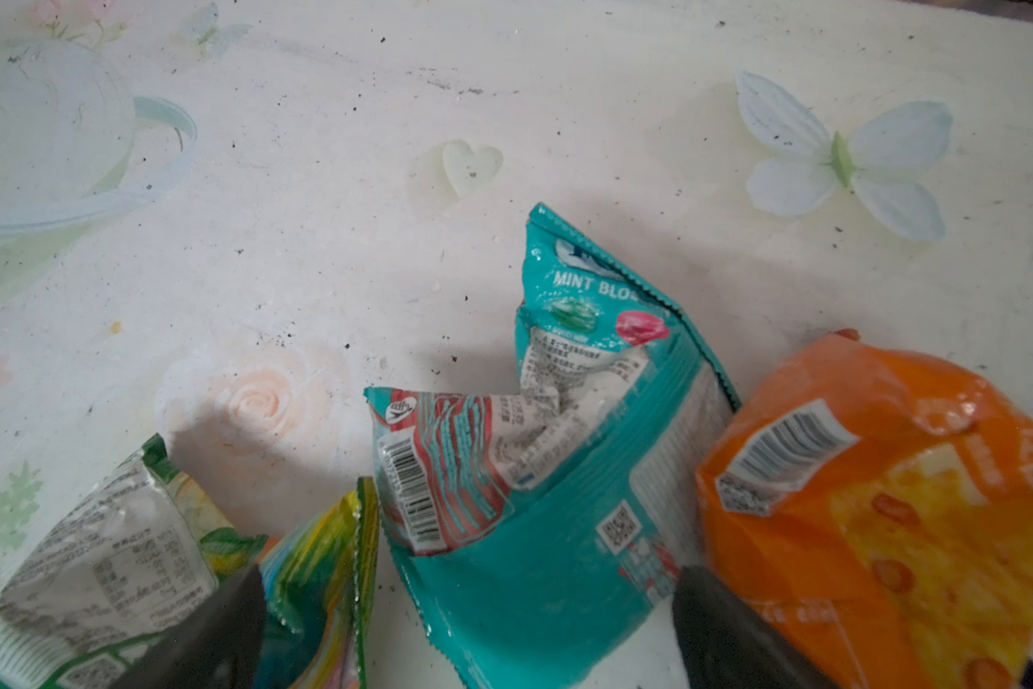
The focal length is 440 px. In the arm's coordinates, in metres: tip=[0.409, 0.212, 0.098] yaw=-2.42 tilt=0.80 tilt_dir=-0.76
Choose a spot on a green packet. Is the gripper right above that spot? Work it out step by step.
Green packet: at (145, 549)
Spot straight below the gripper: (476, 571)
Error right in the picture ≈ -0.110 m
Error up in the picture ≈ 0.005 m
Picture right, in the arm's axes = (cos(yaw), sin(yaw)) = (cos(-2.42), sin(-2.42)) = (-0.751, -0.661)
Picture up, in the arm's axes = (-sin(yaw), cos(yaw)) = (0.661, -0.751)
Move = error right × picture right + error up × picture up = -0.110 × (-0.751, -0.661) + 0.005 × (0.661, -0.751) = (0.086, 0.069) m
Target = tip + move = (0.409, 0.212) + (0.086, 0.069) = (0.495, 0.281) m
Distance to move = √(0.086² + 0.069²) = 0.110 m
Lined up (within 0.02 m)? 0.110 ≥ 0.02, so no
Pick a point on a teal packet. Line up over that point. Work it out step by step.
Teal packet: at (540, 510)
Spot straight below the gripper: (476, 571)
Error right in the picture ≈ 0.019 m
Error up in the picture ≈ 0.015 m
Picture right, in the arm's axes = (cos(yaw), sin(yaw)) = (cos(-2.42), sin(-2.42)) = (-0.751, -0.661)
Picture up, in the arm's axes = (-sin(yaw), cos(yaw)) = (0.661, -0.751)
Move = error right × picture right + error up × picture up = 0.019 × (-0.751, -0.661) + 0.015 × (0.661, -0.751) = (-0.004, -0.024) m
Target = tip + move = (0.409, 0.212) + (-0.004, -0.024) = (0.405, 0.188) m
Distance to move = √((-0.004)² + (-0.024)²) = 0.024 m
Already lined up (within 0.02 m)? 0.024 ≥ 0.02, so no
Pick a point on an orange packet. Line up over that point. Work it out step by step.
Orange packet: at (888, 491)
Spot straight below the gripper: (476, 571)
Error right in the picture ≈ 0.117 m
Error up in the picture ≈ 0.020 m
Picture right, in the arm's axes = (cos(yaw), sin(yaw)) = (cos(-2.42), sin(-2.42)) = (-0.751, -0.661)
Picture up, in the arm's axes = (-sin(yaw), cos(yaw)) = (0.661, -0.751)
Move = error right × picture right + error up × picture up = 0.117 × (-0.751, -0.661) + 0.020 × (0.661, -0.751) = (-0.075, -0.092) m
Target = tip + move = (0.409, 0.212) + (-0.075, -0.092) = (0.334, 0.120) m
Distance to move = √((-0.075)² + (-0.092)²) = 0.119 m
Already lined up (within 0.02 m)? 0.119 ≥ 0.02, so no
